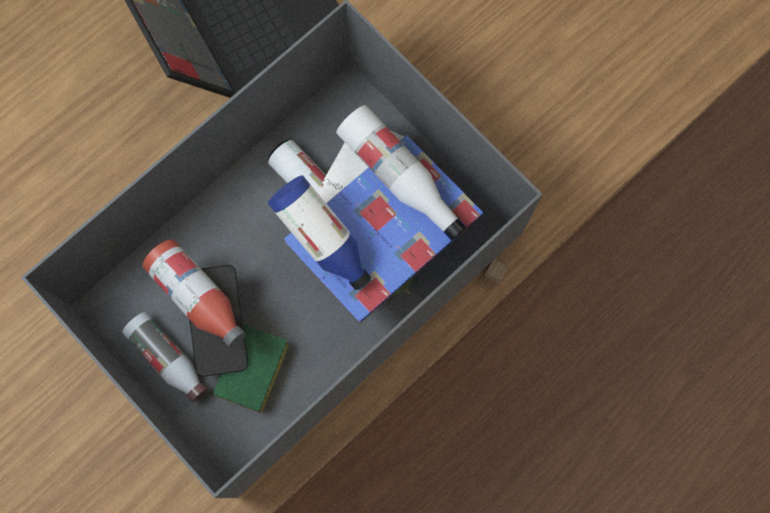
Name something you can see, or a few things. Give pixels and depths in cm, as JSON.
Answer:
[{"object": "bottle", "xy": [192, 291], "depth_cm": 150.3}]

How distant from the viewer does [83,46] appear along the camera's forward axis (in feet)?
5.77

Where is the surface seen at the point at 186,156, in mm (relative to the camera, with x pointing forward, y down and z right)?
(1538, -144, -286)

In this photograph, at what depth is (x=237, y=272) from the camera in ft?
5.48

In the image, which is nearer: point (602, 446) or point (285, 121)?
point (285, 121)

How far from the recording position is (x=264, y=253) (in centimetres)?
167.6

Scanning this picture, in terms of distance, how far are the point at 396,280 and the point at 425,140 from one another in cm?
28.6

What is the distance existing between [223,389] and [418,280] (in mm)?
343

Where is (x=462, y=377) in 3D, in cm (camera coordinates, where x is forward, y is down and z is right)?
(223.8, 25.5, 16.2)

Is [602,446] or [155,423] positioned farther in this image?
[602,446]

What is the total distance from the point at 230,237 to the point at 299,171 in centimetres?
15.4

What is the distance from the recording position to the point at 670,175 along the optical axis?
233.7cm

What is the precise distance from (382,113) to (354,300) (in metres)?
0.35

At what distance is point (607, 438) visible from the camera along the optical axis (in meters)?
2.21

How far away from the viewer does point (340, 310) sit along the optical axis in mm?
1656

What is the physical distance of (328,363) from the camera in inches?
64.48

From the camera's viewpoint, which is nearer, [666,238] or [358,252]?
[358,252]

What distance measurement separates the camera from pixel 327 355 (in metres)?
1.64
